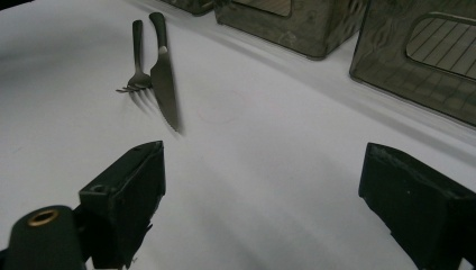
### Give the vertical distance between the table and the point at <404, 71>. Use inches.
0.8 inches

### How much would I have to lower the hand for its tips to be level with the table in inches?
1.6 inches

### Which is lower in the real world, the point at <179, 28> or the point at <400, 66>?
The point at <179, 28>

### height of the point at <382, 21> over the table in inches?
1.9 inches

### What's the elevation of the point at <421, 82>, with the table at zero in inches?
0.7 inches

